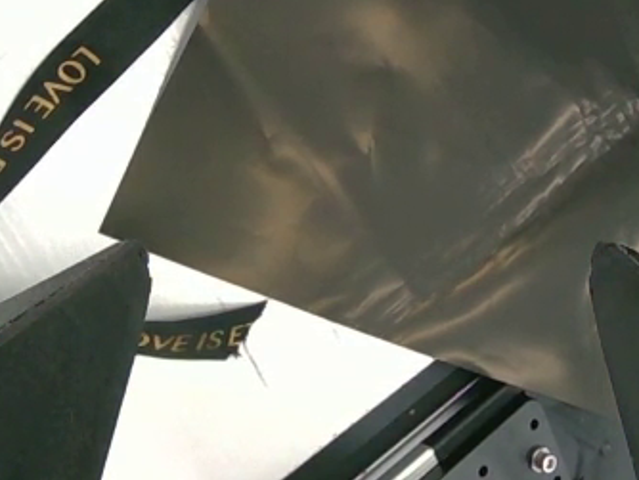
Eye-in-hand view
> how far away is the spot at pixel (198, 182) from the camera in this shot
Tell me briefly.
Close to 0.315 meters.
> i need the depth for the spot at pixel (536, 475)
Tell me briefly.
Estimated at 0.421 meters.
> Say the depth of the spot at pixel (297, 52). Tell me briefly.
Close to 0.328 meters.
